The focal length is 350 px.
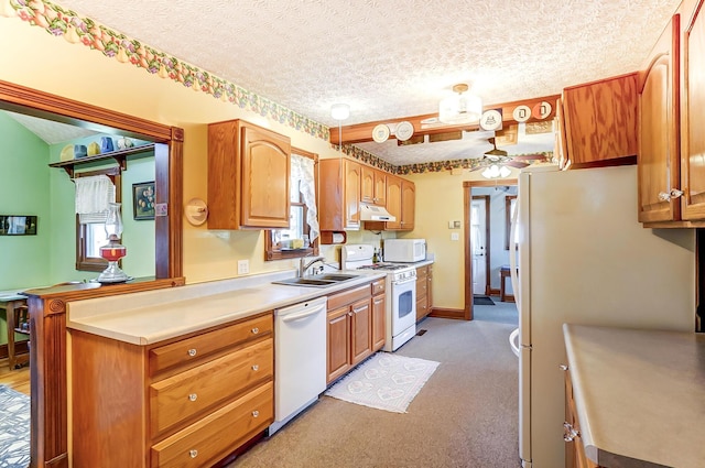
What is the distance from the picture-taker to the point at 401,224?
5.19 metres

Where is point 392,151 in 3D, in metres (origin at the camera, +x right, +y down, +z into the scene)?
(0.54, -1.11, 4.73)

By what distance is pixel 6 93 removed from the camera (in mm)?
1536

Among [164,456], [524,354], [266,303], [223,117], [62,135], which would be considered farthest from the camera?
[62,135]

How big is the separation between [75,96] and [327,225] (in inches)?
92.6

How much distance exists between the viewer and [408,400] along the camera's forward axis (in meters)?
2.75

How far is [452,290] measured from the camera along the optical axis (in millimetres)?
5430

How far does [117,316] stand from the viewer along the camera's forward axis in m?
1.86

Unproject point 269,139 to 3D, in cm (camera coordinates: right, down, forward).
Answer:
(-62, -71, 261)

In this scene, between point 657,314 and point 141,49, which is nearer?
point 657,314

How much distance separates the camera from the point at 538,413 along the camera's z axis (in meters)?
1.83

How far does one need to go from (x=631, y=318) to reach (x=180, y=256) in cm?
253

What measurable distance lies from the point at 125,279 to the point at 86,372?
0.57 metres

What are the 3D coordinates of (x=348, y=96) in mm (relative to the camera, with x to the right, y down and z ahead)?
(-32, -1157, 2949)

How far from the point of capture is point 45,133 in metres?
3.73

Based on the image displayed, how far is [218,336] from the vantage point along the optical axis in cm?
186

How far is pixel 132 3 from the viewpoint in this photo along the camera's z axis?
5.70 feet

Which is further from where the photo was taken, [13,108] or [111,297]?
[111,297]

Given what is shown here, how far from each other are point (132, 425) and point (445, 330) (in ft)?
12.7

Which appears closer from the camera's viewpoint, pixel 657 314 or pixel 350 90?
pixel 657 314

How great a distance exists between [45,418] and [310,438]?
1.40 metres

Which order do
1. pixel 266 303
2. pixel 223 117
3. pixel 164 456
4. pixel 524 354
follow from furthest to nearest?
pixel 223 117
pixel 266 303
pixel 524 354
pixel 164 456

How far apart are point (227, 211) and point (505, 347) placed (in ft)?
11.1
